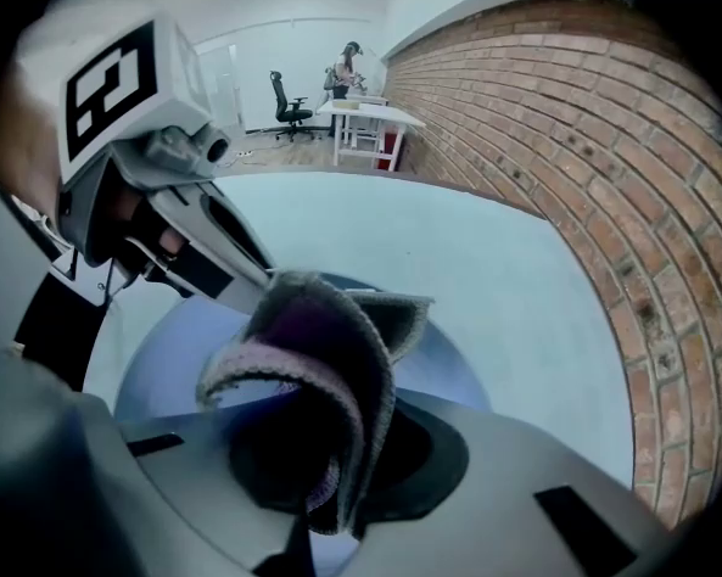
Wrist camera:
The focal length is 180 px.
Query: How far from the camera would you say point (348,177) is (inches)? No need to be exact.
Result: Approximately 11 in.
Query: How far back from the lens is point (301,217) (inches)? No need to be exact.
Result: Approximately 8 in.
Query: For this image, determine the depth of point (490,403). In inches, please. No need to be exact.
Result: Approximately 5 in.
